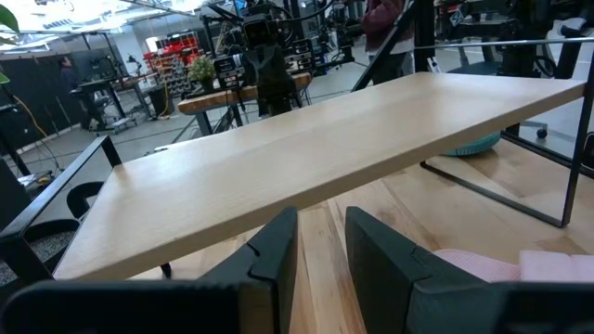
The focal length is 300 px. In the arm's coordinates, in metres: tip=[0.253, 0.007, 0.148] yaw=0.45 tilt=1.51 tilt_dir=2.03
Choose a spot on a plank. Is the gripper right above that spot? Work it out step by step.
Plank: pixel (190, 195)
Where the gripper would land: (334, 258)
Offset right in the image ≈ -0.086 m
Offset up in the image ≈ 0.082 m
Image right, in the arm's axes = (cos(yaw), sin(yaw)) = (cos(0.45), sin(0.45)) = (0.900, 0.435)
Image up, in the arm's axes = (-sin(yaw), cos(yaw)) = (-0.435, 0.900)
Move = offset right · image right + offset up · image up = -0.086 · (0.900, 0.435) + 0.082 · (-0.435, 0.900) = (-0.113, 0.036) m
Target = tip + move = (0.253, 0.007) + (-0.113, 0.036) = (0.140, 0.043) m
Length of the move = √((-0.113)² + 0.036²) = 0.119 m
Lined up (within 0.02 m)? 0.119 ≥ 0.02, so no
